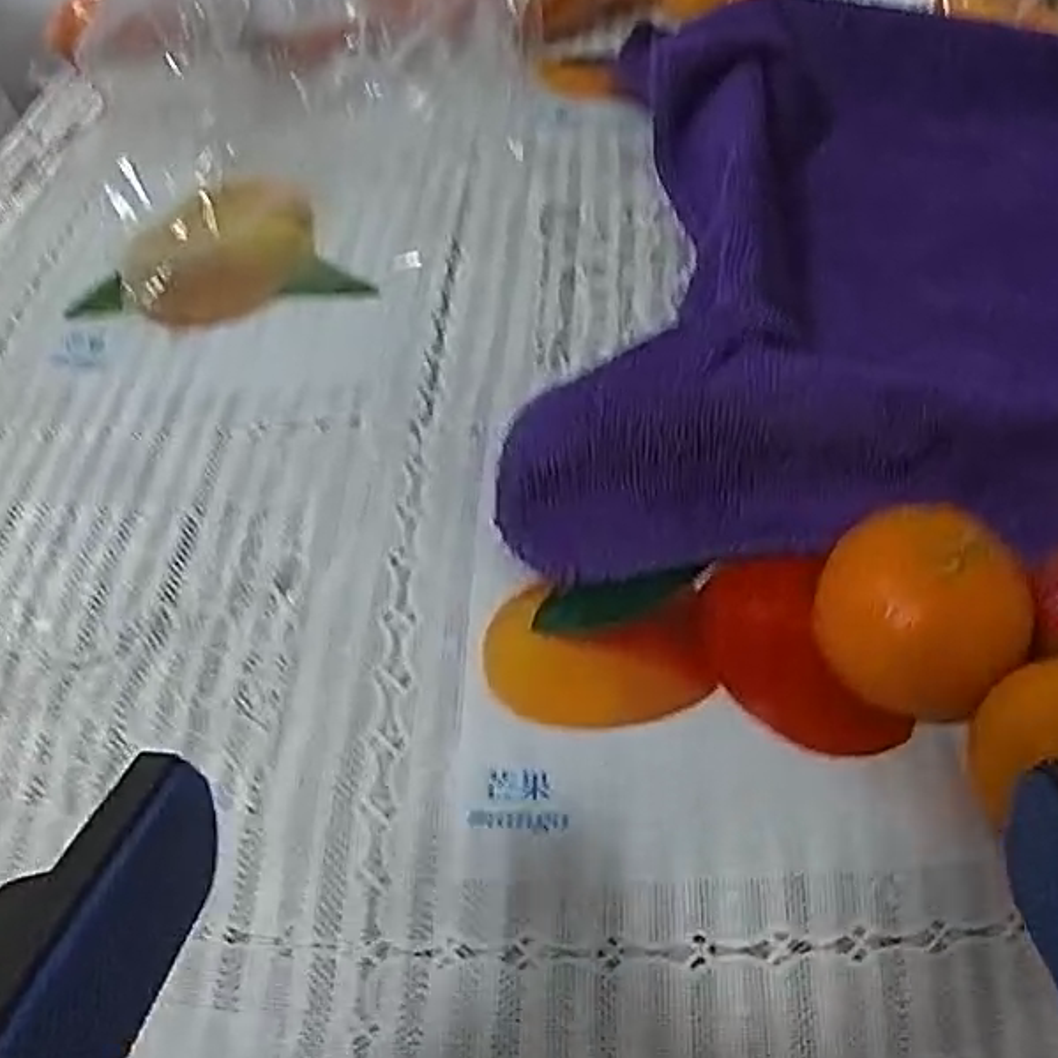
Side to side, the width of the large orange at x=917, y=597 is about 3.8 centimeters.
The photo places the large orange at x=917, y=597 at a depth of 18.4 centimeters.
